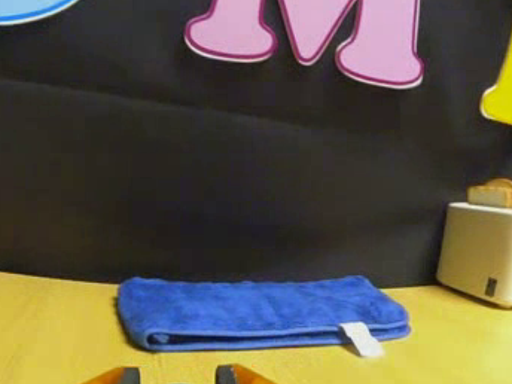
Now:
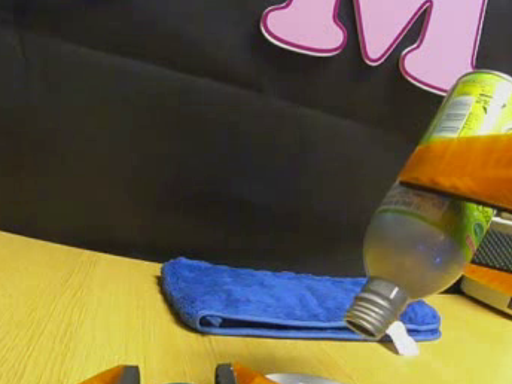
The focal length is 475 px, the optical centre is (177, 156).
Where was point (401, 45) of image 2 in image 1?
[334, 41]
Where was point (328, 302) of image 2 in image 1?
[284, 310]
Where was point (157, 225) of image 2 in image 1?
[105, 248]
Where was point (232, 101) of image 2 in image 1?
[166, 117]
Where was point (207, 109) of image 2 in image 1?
[142, 127]
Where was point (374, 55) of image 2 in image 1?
[307, 55]
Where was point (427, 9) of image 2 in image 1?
[358, 1]
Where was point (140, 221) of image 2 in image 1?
[89, 245]
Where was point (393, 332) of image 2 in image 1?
[355, 334]
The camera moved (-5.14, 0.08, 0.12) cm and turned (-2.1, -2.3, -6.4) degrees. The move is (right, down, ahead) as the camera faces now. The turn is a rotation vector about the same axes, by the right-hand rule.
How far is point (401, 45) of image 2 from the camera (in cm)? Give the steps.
Same point in image 1: (334, 41)
Lens distortion: too large to triangulate
Estimated depth ≈ 59.8 cm
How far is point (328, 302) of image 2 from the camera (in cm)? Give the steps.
Same point in image 1: (284, 310)
Lens distortion: too large to triangulate
Estimated depth ≈ 48.3 cm
